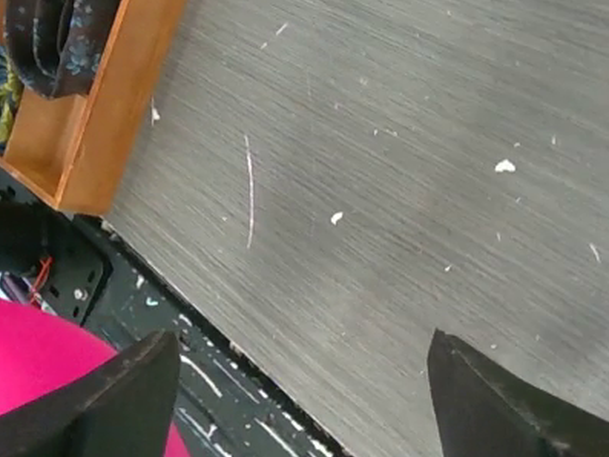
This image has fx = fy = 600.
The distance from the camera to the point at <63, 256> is 51.6 centimetres.
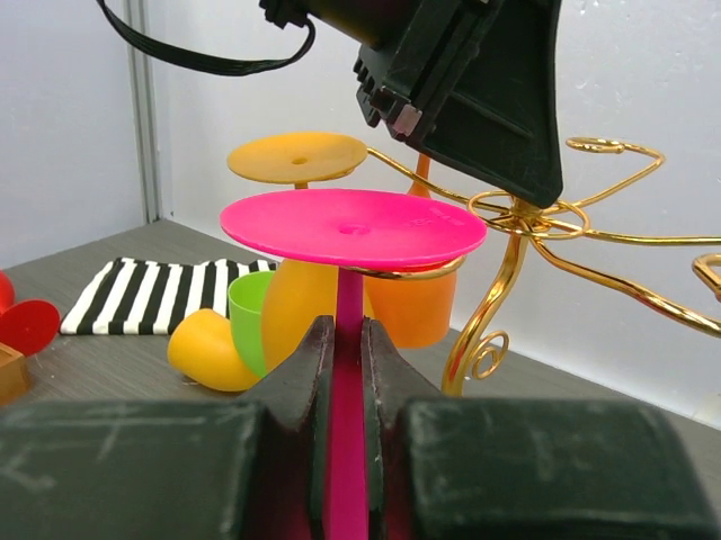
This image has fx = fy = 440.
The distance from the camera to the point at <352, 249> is 10.3 centimetres.
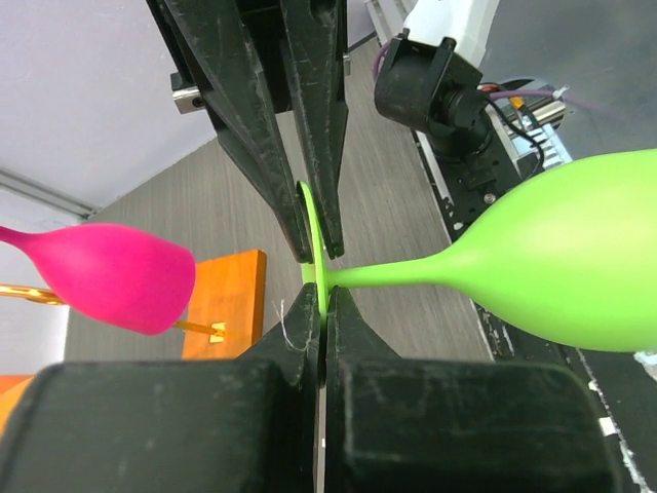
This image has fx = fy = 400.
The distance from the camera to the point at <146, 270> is 30.5 centimetres.
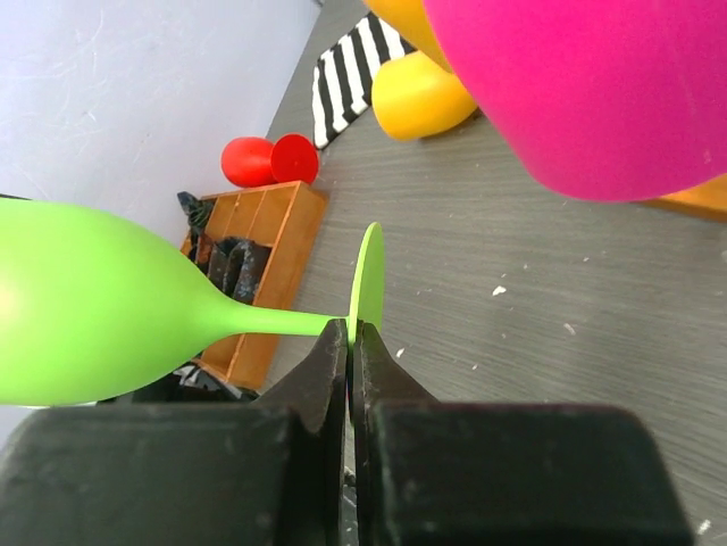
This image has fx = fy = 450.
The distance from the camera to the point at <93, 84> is 69.7 centimetres.
